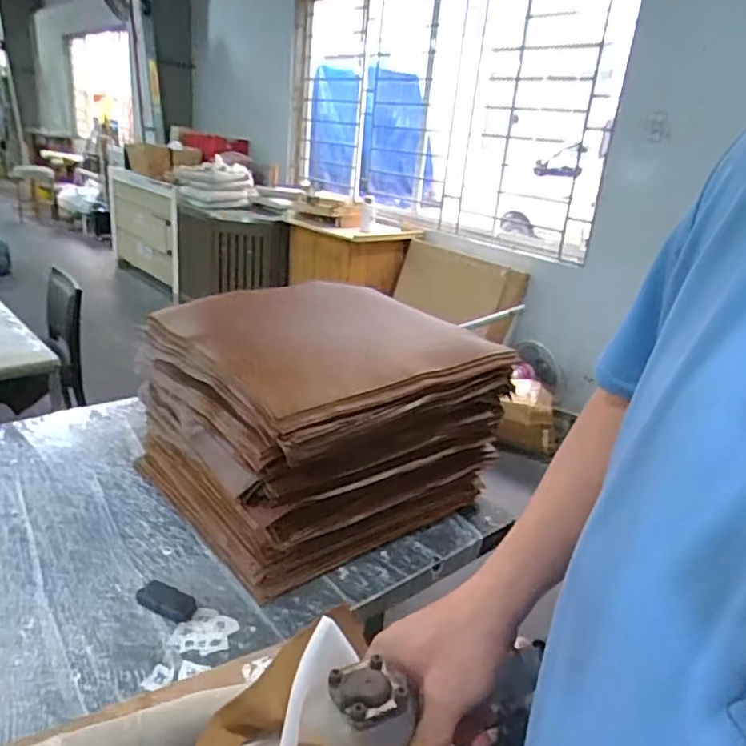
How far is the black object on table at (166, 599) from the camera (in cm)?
108.7
